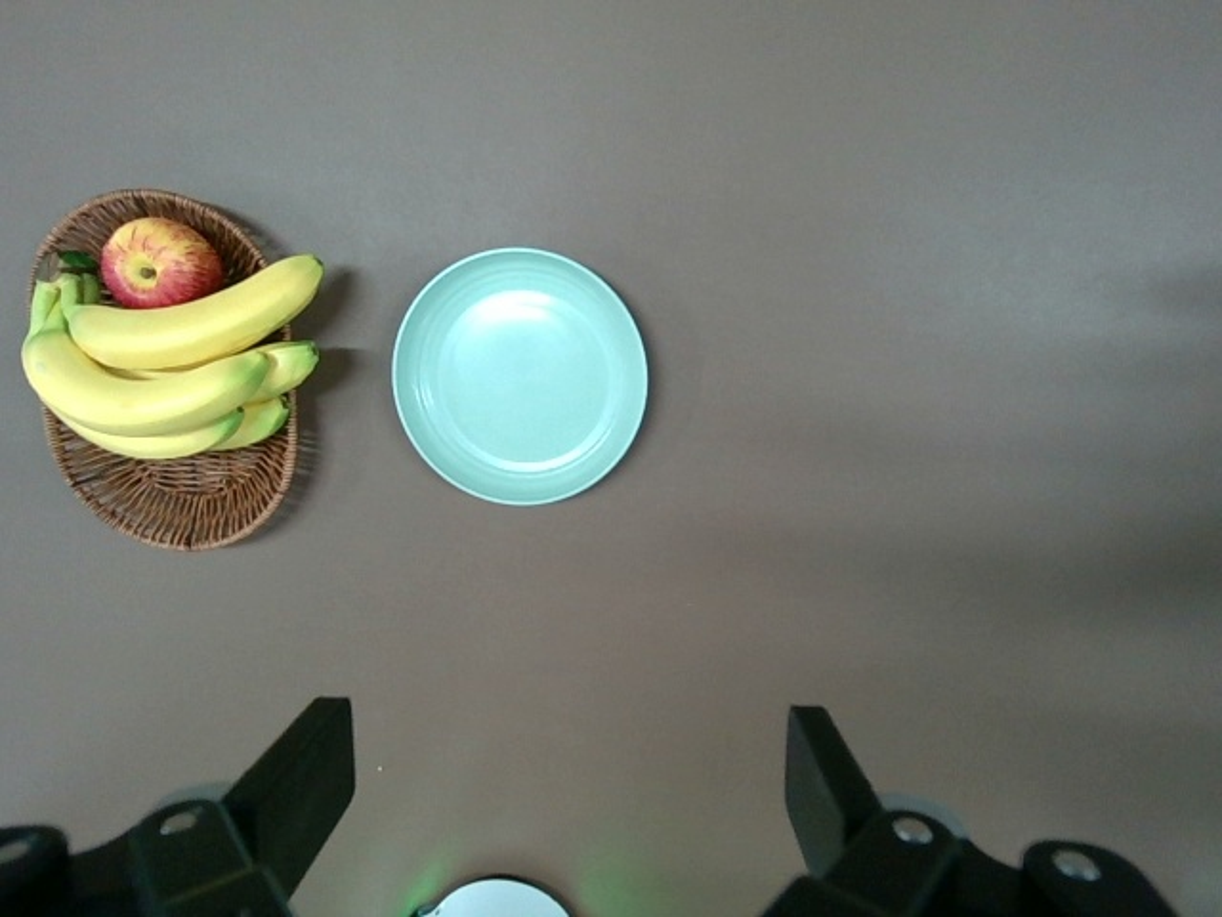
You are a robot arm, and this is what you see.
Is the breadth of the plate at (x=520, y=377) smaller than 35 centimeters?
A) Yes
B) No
A)
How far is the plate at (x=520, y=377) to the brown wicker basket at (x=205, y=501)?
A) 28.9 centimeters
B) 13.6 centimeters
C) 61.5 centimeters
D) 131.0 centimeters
A)
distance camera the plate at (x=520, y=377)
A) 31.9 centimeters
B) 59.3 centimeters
B)
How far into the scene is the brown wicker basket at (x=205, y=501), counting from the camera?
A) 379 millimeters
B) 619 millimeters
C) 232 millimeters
B)
